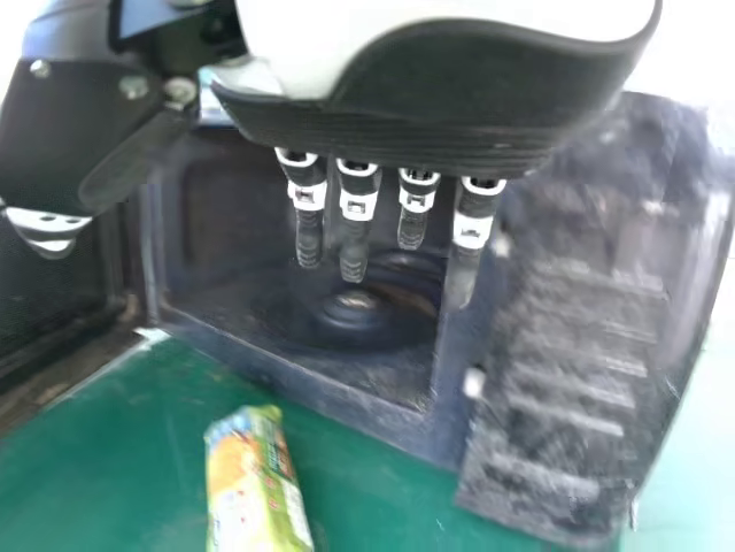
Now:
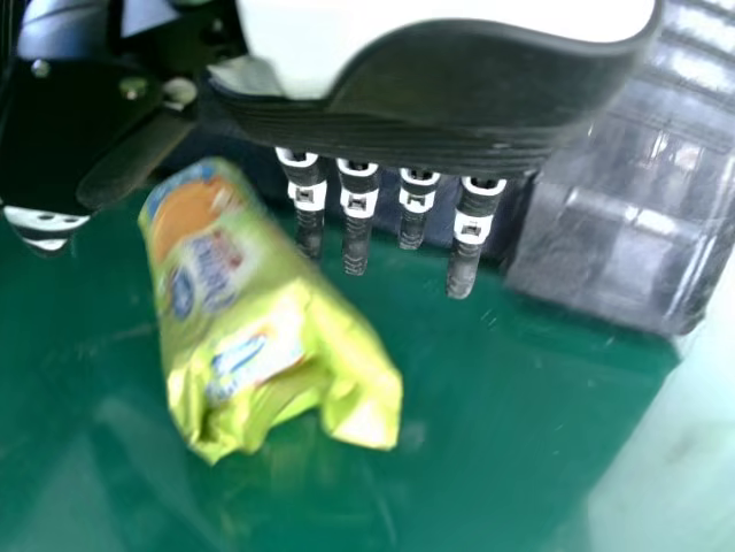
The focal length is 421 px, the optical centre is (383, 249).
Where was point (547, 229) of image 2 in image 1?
[480, 477]
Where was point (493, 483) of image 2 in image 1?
out of view
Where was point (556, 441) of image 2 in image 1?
out of view
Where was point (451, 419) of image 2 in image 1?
out of view
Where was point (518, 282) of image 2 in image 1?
[464, 505]
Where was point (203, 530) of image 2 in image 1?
out of view
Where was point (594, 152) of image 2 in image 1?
[511, 434]
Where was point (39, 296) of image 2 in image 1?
[136, 482]
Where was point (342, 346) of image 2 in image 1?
out of view
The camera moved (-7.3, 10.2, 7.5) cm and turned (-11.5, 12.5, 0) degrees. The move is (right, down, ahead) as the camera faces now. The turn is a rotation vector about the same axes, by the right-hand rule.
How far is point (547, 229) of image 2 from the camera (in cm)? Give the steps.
Same point in image 1: (480, 477)
Lens distortion: too large to triangulate
Depth by eye ≈ 19.2 cm
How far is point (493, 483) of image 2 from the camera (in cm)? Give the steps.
Same point in image 1: out of view, so can't triangulate
Depth by eye ≈ 12.1 cm
